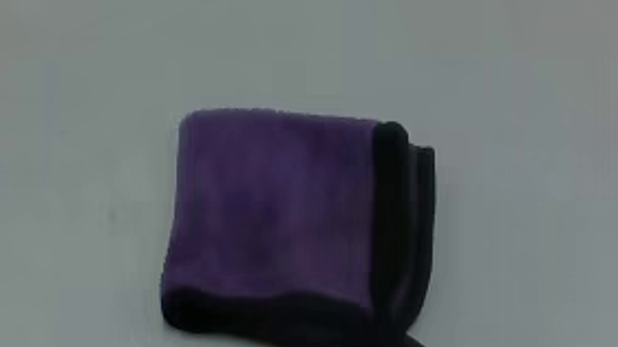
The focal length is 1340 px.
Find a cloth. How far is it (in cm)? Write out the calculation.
Position in the image: (292, 233)
Edge pixels: (171, 231), (432, 262)
Span in the image = √((432 − 171)² + (262 − 231)²) = 263 px
True span ≈ 11.1 cm
Depth = focal length × true span / span in the image = 1340 × 11.1 / 263 = 56.6 cm
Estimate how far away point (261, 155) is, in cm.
58.6
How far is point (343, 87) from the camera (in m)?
0.636
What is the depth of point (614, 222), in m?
0.594
